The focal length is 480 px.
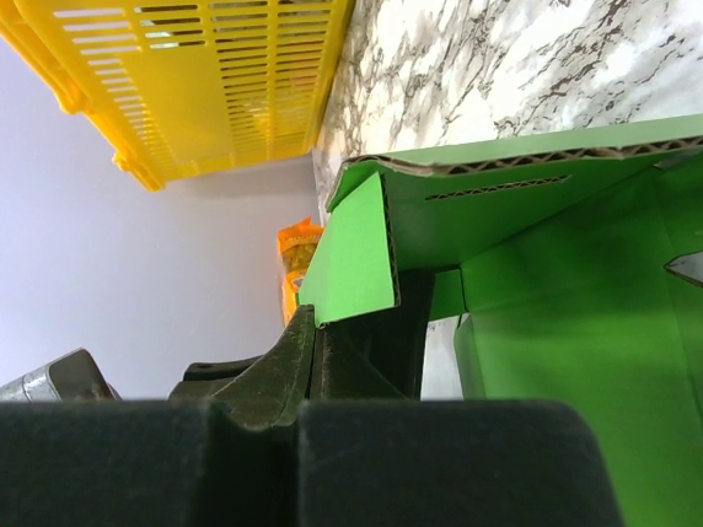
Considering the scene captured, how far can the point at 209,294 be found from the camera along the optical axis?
729 mm

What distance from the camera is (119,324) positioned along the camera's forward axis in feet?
2.311

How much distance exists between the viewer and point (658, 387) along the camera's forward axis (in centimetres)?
12.1

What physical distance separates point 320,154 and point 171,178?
21.1 centimetres

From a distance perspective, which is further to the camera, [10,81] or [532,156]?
[10,81]

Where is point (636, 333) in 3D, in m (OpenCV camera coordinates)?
(0.074, 0.018, 0.126)

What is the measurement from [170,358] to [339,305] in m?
0.675

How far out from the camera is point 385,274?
87 millimetres

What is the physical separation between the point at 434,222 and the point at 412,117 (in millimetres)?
162

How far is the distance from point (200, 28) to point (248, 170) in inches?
15.77

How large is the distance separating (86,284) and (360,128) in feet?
1.690

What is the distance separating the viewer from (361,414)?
0.034 m

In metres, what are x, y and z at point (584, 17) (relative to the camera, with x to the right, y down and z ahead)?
(0.064, -0.068, 0.132)

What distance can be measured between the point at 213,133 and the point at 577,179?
49.9cm

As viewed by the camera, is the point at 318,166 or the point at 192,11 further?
the point at 318,166

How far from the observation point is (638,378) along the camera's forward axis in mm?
127

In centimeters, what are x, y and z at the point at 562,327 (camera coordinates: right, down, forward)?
(6.8, 2.1, 15.7)

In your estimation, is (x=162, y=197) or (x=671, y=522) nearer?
(x=671, y=522)

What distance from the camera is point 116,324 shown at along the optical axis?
2.308 feet

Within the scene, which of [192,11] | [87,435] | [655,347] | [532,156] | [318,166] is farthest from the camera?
[318,166]

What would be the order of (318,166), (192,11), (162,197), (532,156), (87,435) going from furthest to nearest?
(162,197), (318,166), (192,11), (532,156), (87,435)

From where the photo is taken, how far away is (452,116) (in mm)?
224

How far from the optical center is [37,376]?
182 millimetres
